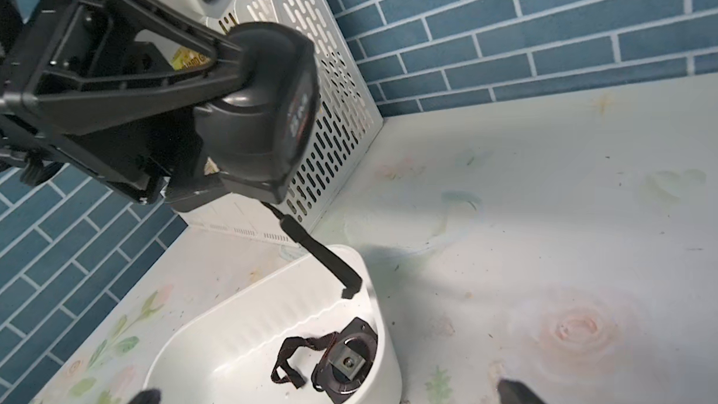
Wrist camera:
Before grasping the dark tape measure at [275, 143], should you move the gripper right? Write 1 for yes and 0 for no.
0
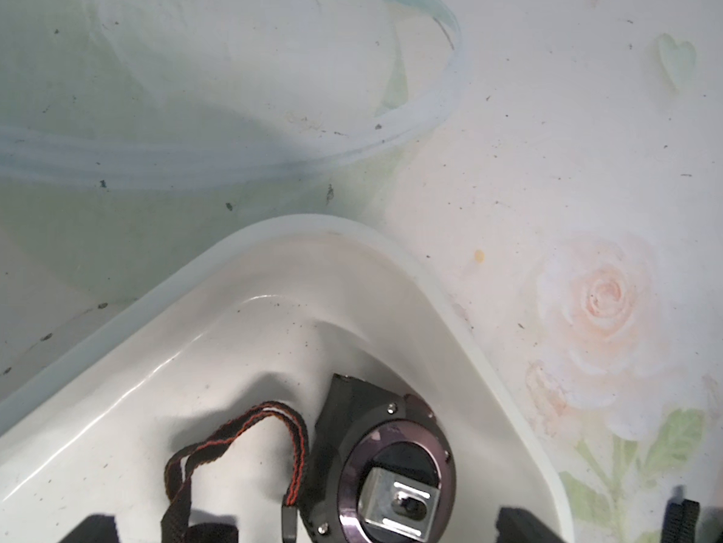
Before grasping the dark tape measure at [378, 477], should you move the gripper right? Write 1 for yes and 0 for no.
1
